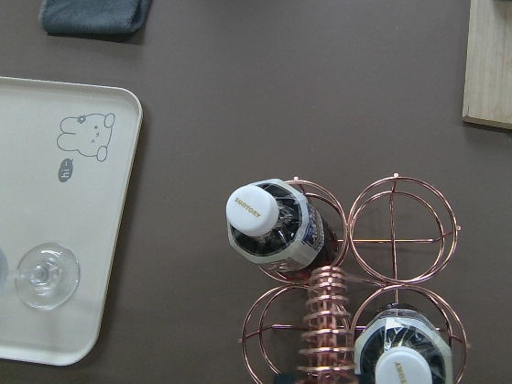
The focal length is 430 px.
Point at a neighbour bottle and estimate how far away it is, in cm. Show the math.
Position in the image: (276, 227)
Edges: (254, 263), (305, 196)
Size in pixels = sqrt((305 - 254)^2 + (263 - 196)^2) = 84 px
Actual size ≈ 6.1 cm
Distance from the camera = focal length * actual size / size in pixels = 430 * 6.1 / 84 = 31.2 cm
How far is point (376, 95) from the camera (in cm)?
50.9
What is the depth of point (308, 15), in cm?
53.8
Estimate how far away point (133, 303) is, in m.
0.454
